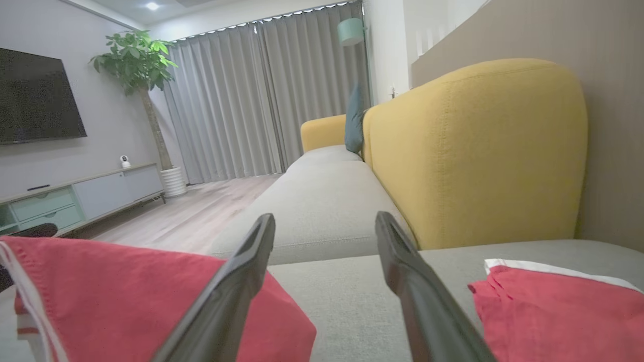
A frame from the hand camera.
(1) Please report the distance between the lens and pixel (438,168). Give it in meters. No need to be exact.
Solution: 0.51
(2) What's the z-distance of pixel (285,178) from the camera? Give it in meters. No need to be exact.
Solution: 1.32
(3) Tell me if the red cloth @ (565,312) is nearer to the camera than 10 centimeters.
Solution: No
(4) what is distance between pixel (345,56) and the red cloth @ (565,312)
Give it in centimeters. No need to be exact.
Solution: 375
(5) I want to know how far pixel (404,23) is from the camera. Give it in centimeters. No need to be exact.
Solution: 163
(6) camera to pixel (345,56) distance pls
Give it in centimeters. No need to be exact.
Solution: 349
